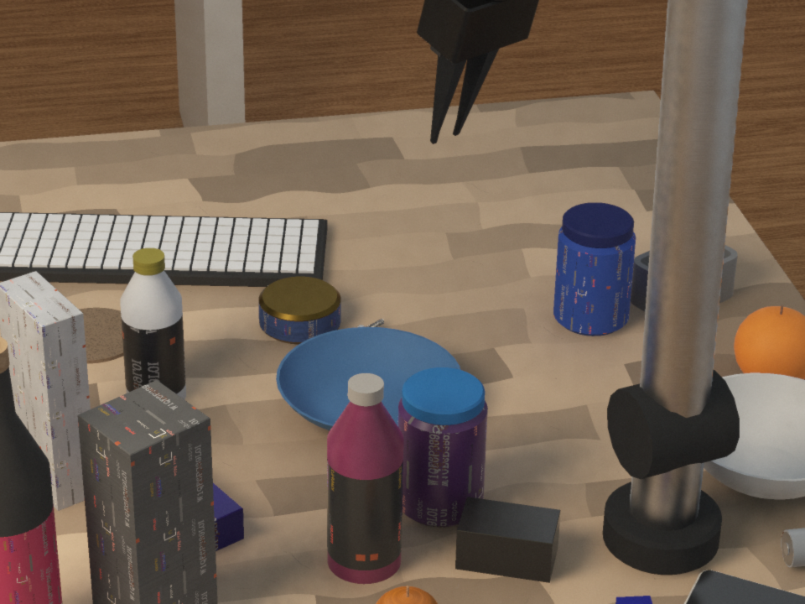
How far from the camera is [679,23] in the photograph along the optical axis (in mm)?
1560

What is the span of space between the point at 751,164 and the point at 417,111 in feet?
6.334

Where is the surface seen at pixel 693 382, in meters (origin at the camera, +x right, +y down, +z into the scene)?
(0.243, 0.067, 1.709)

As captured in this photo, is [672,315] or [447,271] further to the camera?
[447,271]

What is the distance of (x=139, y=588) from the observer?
163.2 centimetres

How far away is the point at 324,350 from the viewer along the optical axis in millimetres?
2043

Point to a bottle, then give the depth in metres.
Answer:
(153, 325), 1.937 metres

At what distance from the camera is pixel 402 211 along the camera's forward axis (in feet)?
7.668

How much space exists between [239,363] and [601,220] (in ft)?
1.296

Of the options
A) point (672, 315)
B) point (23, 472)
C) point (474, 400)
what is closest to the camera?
point (23, 472)

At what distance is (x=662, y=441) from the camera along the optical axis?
67.57 inches

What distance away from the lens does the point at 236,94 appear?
12.793ft

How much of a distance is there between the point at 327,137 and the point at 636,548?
2.874ft

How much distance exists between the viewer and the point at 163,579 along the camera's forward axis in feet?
5.402

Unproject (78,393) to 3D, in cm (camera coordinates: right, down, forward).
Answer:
(-28.6, 8.1, 180.6)

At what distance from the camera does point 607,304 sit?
82.44 inches

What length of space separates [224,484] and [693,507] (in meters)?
0.432

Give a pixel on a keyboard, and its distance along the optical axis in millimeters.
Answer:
(179, 236), 2252 millimeters

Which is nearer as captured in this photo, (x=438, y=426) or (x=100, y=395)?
(x=438, y=426)
